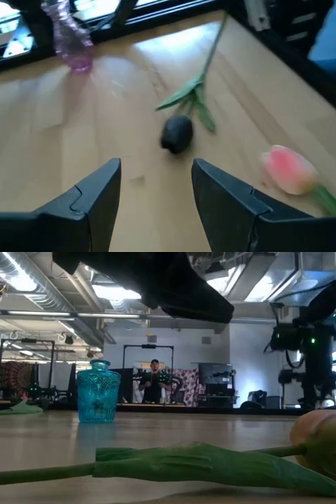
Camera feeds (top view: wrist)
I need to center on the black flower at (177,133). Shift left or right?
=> Confirmed: right.
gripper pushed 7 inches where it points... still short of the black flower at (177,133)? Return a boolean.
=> False
